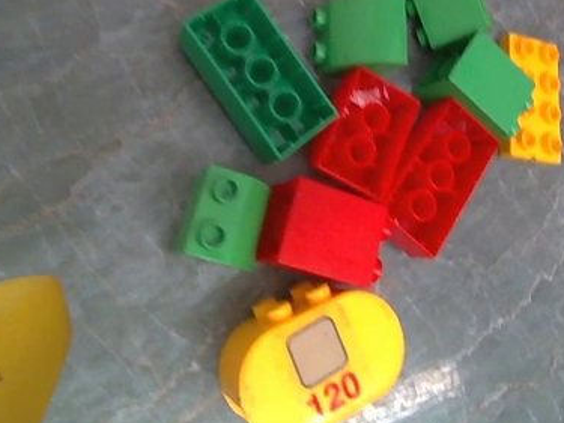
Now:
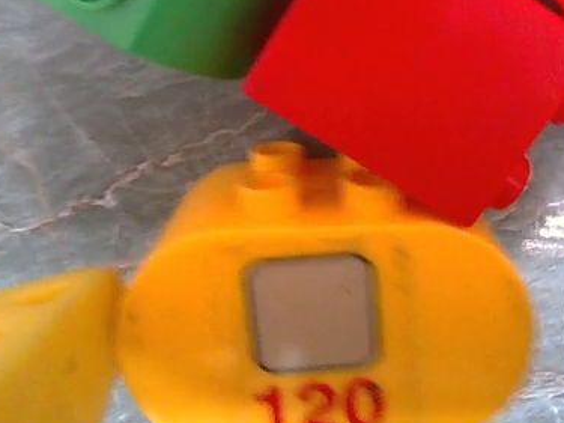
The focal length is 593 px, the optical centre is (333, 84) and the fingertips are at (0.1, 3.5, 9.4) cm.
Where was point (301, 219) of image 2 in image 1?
[304, 311]
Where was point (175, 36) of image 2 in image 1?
[240, 253]
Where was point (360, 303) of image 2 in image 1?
[334, 338]
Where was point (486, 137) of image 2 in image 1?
[362, 251]
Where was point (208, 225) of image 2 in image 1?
[264, 331]
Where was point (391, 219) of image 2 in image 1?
[337, 297]
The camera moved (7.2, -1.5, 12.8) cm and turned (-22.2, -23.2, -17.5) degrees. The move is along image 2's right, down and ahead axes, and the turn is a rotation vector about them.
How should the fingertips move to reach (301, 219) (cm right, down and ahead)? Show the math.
In image 1: (304, 311)
Lens distortion: small
Without the rotation = (304, 311) rotated by (22.2, 23.2, 17.5) degrees = (514, 95)
Parallax in x = 514 − 301 = 213 px
Pixels from centre = 514 − 333 = 181 px
Depth = (focal length × move right − pixels from centre × move ahead) ÷ parallax = (593 × 7.2 − 181 × 12.8) ÷ 213 = (4269.6 − 2316.8) ÷ 213 = 1952.8 ÷ 213 = 9.2 cm
Right of the camera = (x − centre x) × depth ÷ focal length = (301 − 333) × 9.2 ÷ 593 = -0.5 cm
Down from the camera = (y − centre y) × depth ÷ focal length = (219 − 84) × 9.2 ÷ 593 = 2.1 cm
Offset = (right, down, depth) − fingertips = (-0.5, 2.1, 9.2) − (0.1, 3.5, 9.4) = (-0.6, -1.4, -0.2) cm
Between the fingers? maybe
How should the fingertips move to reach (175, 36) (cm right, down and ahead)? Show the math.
In image 1: (240, 253)
Lens distortion: small
Without the rotation = (240, 253) rotated by (22.2, 23.2, 17.5) degrees = (472, 22)
Parallax in x = 472 − 175 = 297 px
Pixels from centre = 472 − 333 = 139 px
Depth = (focal length × move right − pixels from centre × move ahead) ÷ parallax = (593 × 7.2 − 139 × 12.8) ÷ 297 = (4269.6 − 1779.2) ÷ 297 = 2490.4 ÷ 297 = 8.4 cm
Right of the camera = (x − centre x) × depth ÷ focal length = (175 − 333) × 8.4 ÷ 593 = -2.2 cm
Down from the camera = (y − centre y) × depth ÷ focal length = (36 − 84) × 8.4 ÷ 593 = -0.7 cm
Offset = (right, down, depth) − fingertips = (-2.2, -0.7, 8.4) − (0.1, 3.5, 9.4) = (-2.3, -4.2, -1.0) cm
Between the fingers? no
